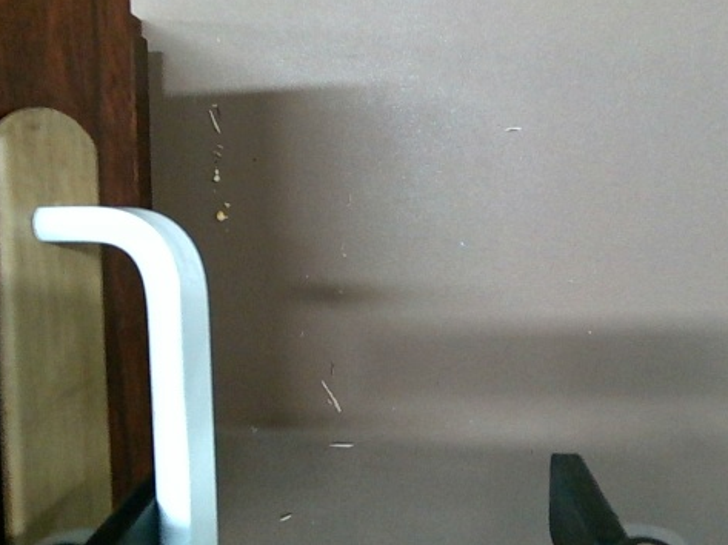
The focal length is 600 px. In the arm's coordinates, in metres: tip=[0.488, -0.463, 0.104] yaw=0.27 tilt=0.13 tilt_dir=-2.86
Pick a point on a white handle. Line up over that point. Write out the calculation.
White handle: at (156, 244)
Where the gripper would land: (422, 356)
Gap right in the image ≈ -0.034 m
Gap up in the image ≈ 0.067 m
Image right, in the arm's axes = (cos(yaw), sin(yaw)) = (cos(0.27), sin(0.27)) = (0.964, 0.267)
Image up, in the arm's axes = (-sin(yaw), cos(yaw)) = (-0.267, 0.964)
Move = gap right · image right + gap up · image up = -0.034 · (0.964, 0.267) + 0.067 · (-0.267, 0.964) = (-0.051, 0.056) m
Goal = tip + move = (0.488, -0.463) + (-0.051, 0.056) = (0.437, -0.407) m
Length of the move = √((-0.051)² + 0.056²) = 0.076 m
Lined up before moving (within 0.02 m)? 0.076 ≥ 0.02, so no
